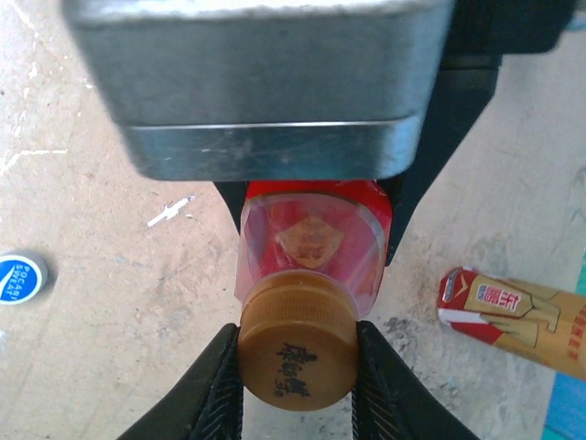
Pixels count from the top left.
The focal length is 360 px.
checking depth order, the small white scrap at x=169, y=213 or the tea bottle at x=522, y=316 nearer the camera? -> The small white scrap.
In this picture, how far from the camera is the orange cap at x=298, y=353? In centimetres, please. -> 8.1 cm.
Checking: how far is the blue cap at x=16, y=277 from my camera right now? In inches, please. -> 8.1 in.
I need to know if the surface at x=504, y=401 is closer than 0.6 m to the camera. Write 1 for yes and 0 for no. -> 1
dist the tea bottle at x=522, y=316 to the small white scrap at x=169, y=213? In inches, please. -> 11.6 in.
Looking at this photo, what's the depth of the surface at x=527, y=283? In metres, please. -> 0.319 m.
